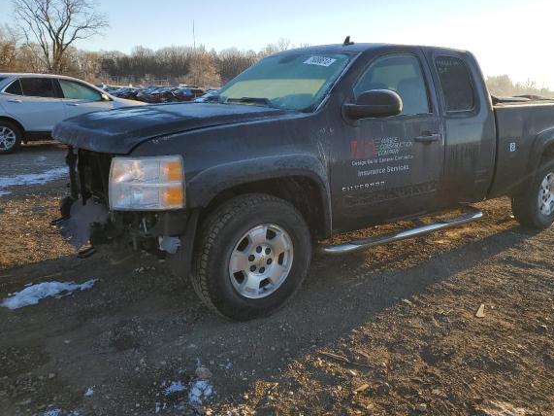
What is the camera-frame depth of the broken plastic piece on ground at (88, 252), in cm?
331.6
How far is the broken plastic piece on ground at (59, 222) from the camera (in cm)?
361.9
